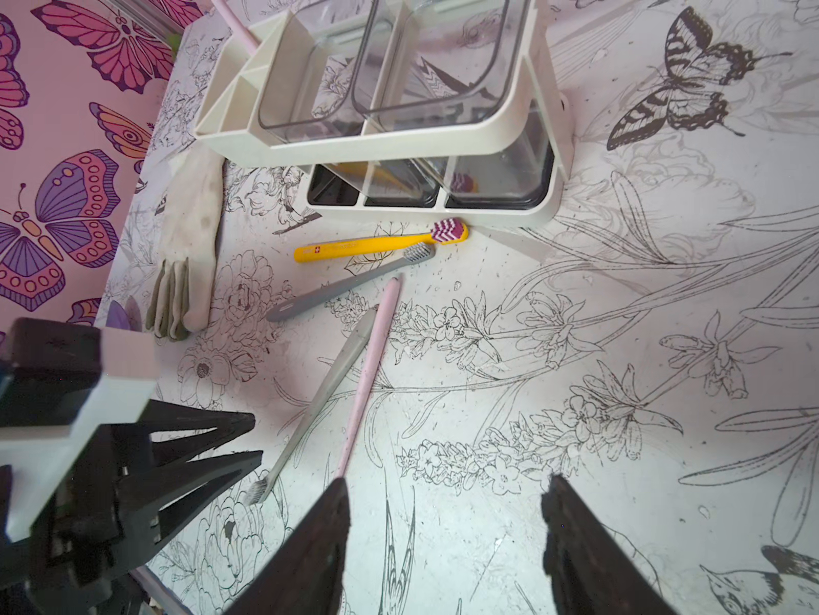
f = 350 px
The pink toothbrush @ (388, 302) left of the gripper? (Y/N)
Y

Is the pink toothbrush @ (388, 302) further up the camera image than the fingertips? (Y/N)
Y

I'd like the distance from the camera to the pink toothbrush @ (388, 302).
27.4 cm

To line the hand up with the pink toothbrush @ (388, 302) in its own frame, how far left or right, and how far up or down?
left by 4.8 cm, down by 3.5 cm

